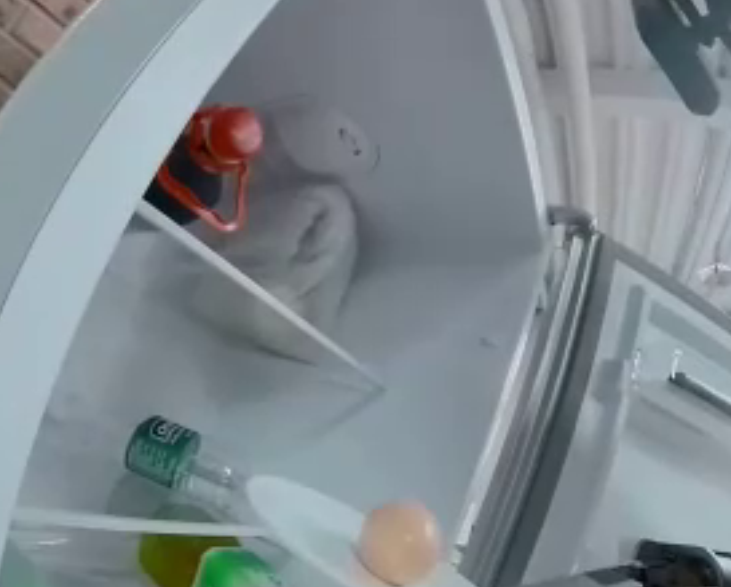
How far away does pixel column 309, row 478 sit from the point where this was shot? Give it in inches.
19.2 inches from the camera.
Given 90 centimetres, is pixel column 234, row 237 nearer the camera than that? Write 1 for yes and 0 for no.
1
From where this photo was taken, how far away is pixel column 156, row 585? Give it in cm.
41.1 centimetres, roughly.
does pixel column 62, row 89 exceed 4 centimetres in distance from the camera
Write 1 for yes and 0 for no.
1
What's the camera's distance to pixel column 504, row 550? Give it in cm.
Around 34.6 centimetres.
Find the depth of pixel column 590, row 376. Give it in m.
Looks like 0.408 metres.
